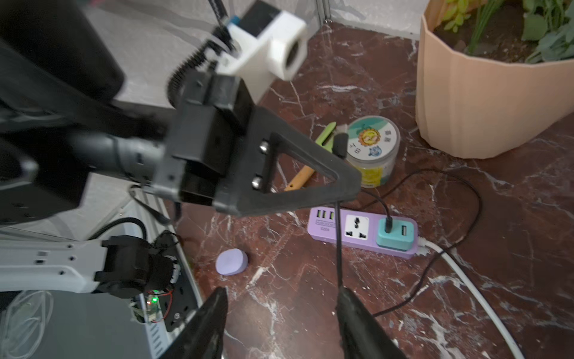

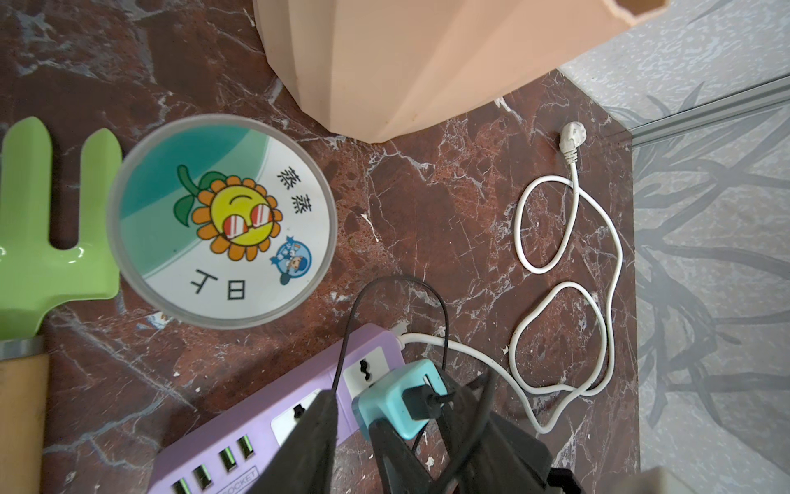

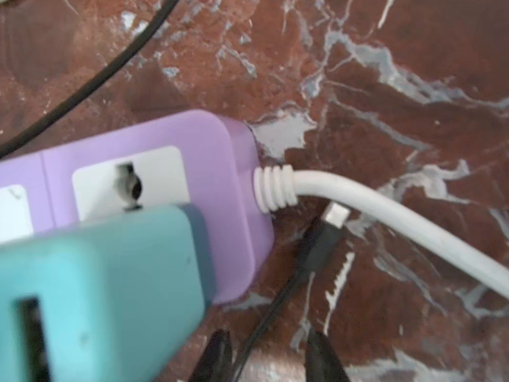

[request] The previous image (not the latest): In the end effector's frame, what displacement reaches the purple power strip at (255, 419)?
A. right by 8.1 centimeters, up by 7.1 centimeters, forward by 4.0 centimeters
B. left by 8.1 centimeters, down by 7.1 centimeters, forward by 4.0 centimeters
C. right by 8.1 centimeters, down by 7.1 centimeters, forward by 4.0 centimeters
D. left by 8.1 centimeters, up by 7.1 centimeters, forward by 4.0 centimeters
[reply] B. left by 8.1 centimeters, down by 7.1 centimeters, forward by 4.0 centimeters
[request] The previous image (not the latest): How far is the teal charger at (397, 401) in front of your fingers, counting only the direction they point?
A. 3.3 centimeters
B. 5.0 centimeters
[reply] A. 3.3 centimeters
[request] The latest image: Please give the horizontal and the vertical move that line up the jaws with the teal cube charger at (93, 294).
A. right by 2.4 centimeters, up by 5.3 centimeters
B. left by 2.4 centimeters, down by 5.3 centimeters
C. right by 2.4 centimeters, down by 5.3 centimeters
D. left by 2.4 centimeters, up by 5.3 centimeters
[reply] D. left by 2.4 centimeters, up by 5.3 centimeters
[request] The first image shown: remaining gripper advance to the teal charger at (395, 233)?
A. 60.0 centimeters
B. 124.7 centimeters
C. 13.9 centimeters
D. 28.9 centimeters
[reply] C. 13.9 centimeters
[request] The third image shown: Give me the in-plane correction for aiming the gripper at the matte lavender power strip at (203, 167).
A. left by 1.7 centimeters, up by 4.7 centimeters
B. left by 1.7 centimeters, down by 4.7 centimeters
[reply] A. left by 1.7 centimeters, up by 4.7 centimeters
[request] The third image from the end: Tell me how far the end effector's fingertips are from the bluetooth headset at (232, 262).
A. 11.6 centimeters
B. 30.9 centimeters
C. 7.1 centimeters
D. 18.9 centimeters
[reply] B. 30.9 centimeters
